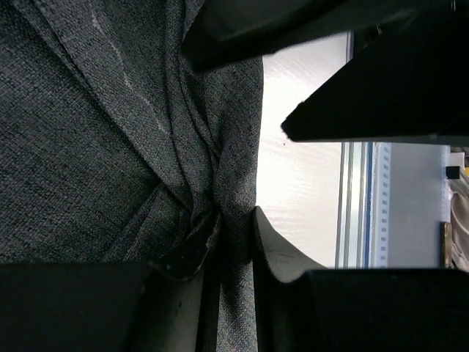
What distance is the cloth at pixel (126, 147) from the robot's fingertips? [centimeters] The fingertips are 6.2 cm from the cloth at pixel (126, 147).
